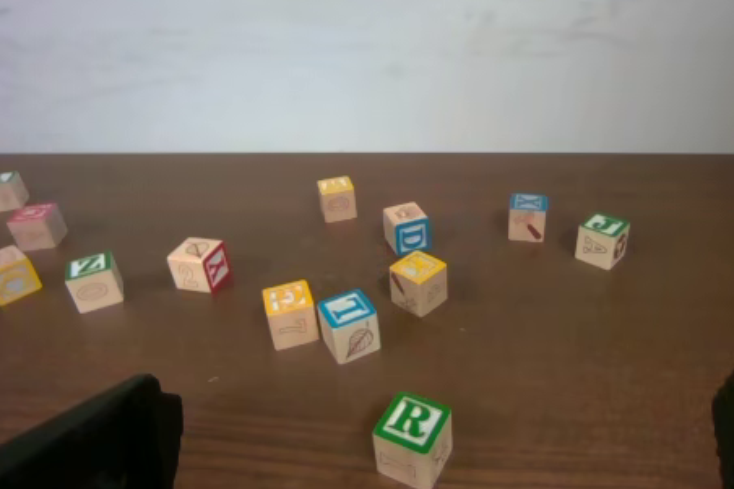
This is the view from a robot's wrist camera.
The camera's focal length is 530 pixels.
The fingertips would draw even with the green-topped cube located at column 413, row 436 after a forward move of 0.113 m.
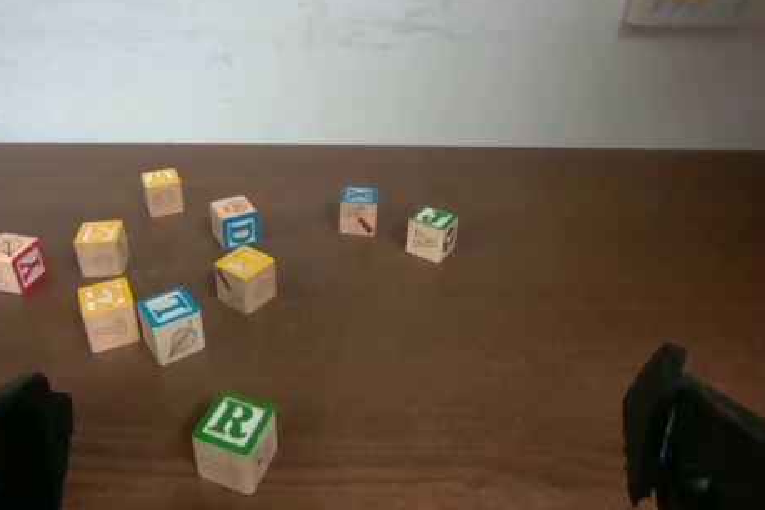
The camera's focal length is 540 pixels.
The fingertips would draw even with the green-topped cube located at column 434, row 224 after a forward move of 0.306 m.
